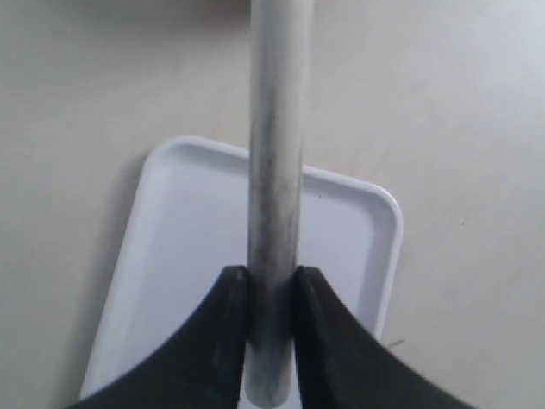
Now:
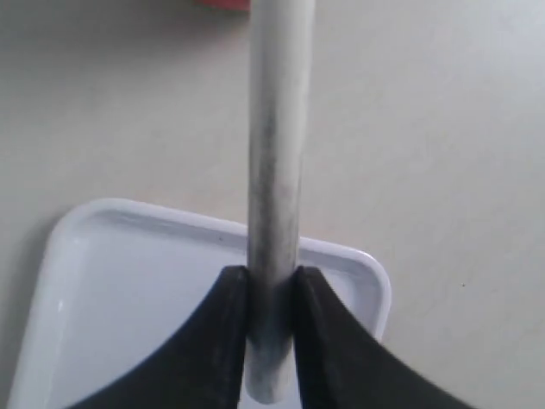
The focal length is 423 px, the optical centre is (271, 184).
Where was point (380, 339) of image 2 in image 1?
[397, 258]
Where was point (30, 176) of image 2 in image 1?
[128, 121]
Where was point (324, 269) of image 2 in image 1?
[350, 202]
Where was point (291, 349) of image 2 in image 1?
moved
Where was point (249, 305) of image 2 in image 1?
on the gripper
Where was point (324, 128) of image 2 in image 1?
[347, 92]
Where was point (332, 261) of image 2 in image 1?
[355, 195]
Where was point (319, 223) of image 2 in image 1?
[345, 166]
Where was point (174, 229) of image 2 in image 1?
[233, 164]
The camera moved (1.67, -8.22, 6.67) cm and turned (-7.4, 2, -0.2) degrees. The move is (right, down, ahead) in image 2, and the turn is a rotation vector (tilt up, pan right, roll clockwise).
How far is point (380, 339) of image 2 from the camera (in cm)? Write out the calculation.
Match in image 1: (397, 258)
Lens distortion: small
Without the rotation = (397, 258) rotated by (7.4, -2, 0.2) degrees = (379, 203)
Parallax in y = 203 - 339 = -136 px
Pixels from centre = 203 - 184 = 19 px
Depth = (focal length * move down - pixels from centre * move ahead) / parallax = (423 * (-8.22) - 19 * 6.67) / (-136) = (-3477.06 - 126.73) / (-136) = -3603.79 / (-136) = 26.5 cm
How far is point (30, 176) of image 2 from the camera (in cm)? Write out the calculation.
Match in image 1: (128, 121)
Lens distortion: small
Without the rotation = (128, 121) rotated by (7.4, -2, 0.2) degrees = (107, 62)
Parallax in y = 62 - 176 = -114 px
Pixels from centre = 62 - 184 = -122 px
Depth = (focal length * move down - pixels from centre * move ahead) / parallax = (423 * (-8.22) - (-122) * 6.67) / (-114) = (-3477.06 - (-813.74)) / (-114) = -2663.32 / (-114) = 23.4 cm
